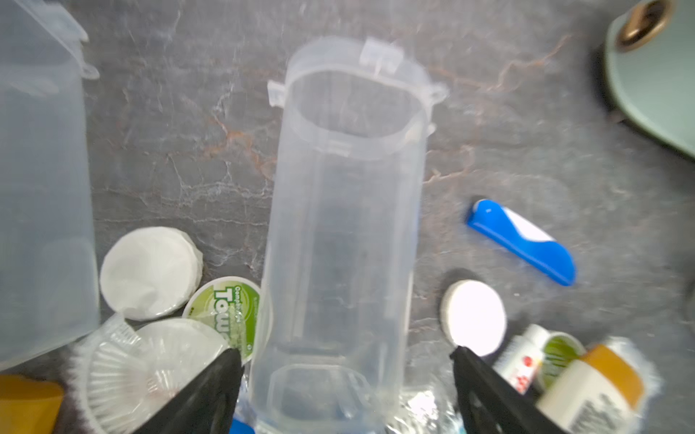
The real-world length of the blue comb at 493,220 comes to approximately 10 cm.
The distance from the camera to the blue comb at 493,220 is 19 cm.
